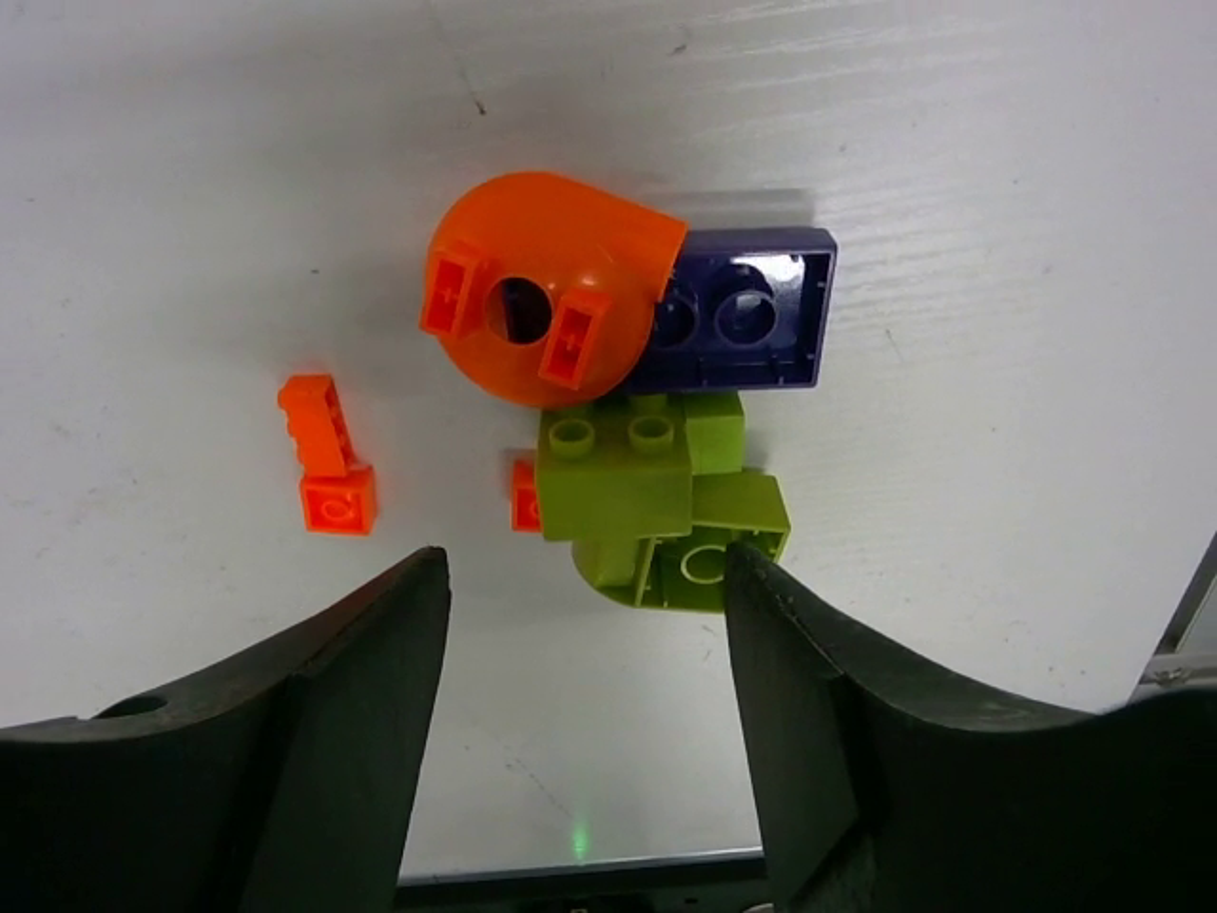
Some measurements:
**how wide is the orange lego at pixel 546,267, more than 1 inch?
[a] Yes
[b] No**
a

**Identify the one closer to the camera: the lime-green lego at pixel 674,571 or the orange lego at pixel 546,267.
[a] the orange lego
[b] the lime-green lego**
a

**What's the distance to the lime-green brick at pixel 712,413 from the camera position?
[a] 18 inches
[b] 30 inches
[c] 6 inches
[d] 11 inches**
c

